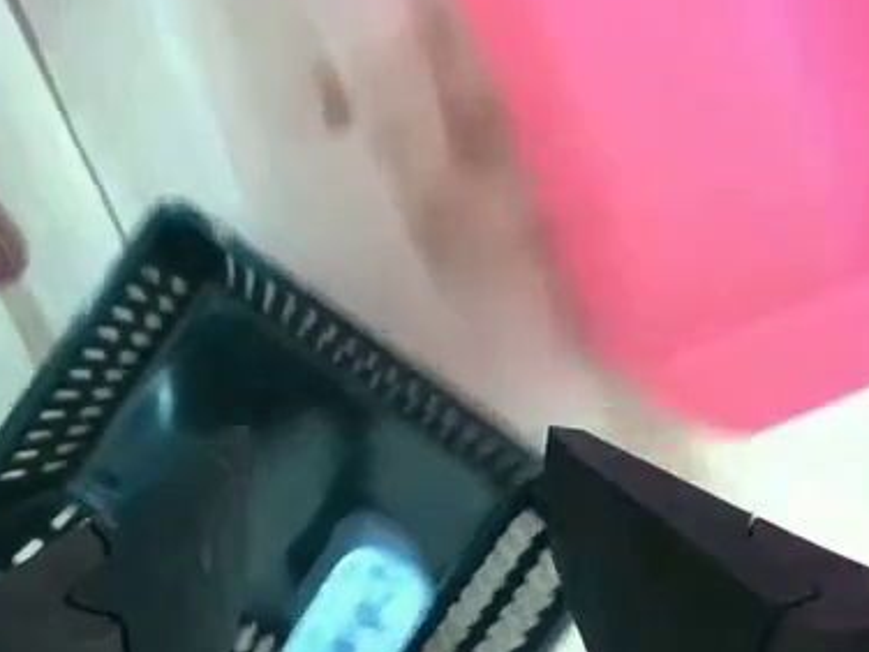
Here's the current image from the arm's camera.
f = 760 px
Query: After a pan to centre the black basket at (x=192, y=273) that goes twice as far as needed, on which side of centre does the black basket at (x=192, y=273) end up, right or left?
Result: right
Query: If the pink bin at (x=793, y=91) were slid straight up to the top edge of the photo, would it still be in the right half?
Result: yes
